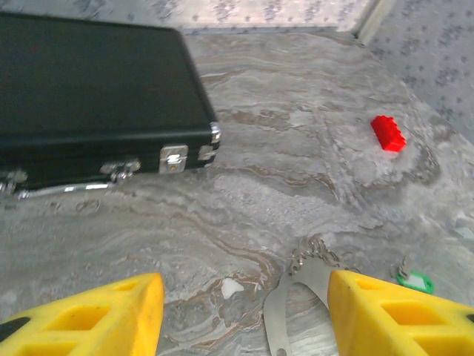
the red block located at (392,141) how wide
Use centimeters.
About 3.4 centimeters

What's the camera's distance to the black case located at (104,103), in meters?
About 0.276 meters

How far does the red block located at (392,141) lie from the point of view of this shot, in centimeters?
About 46.5 centimeters

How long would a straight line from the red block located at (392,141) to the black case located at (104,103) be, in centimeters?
About 42.0 centimeters

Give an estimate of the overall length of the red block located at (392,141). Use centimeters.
About 6.8 centimeters

